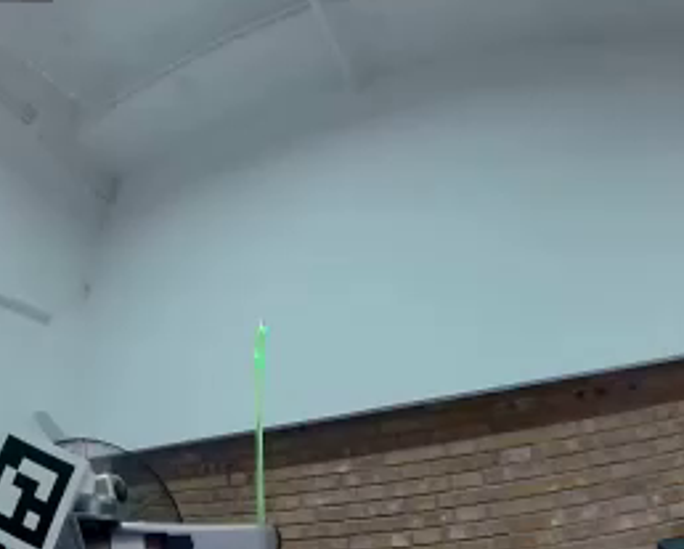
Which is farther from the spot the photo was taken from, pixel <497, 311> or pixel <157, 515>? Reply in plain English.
When pixel <497, 311> and pixel <157, 515> are compared by camera distance, the farther is pixel <157, 515>.
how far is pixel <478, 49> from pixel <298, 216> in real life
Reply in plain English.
The straight-line distance between pixel <298, 216> and pixel <478, 49> is 1.21 meters.
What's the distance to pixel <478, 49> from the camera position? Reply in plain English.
The camera sees pixel <478, 49> at a depth of 1.92 meters.
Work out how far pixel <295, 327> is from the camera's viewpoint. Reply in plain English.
The distance between the lens and pixel <295, 327> is 1.60 meters.
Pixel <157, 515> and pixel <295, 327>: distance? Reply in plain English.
The actual distance between pixel <157, 515> and pixel <295, 327> is close to 1.13 meters.
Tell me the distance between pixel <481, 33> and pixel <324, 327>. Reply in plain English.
Measured point to point, pixel <481, 33> and pixel <324, 327> are 1.61 meters apart.
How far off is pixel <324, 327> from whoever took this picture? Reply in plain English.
The range from the camera to pixel <324, 327> is 1.54 meters.
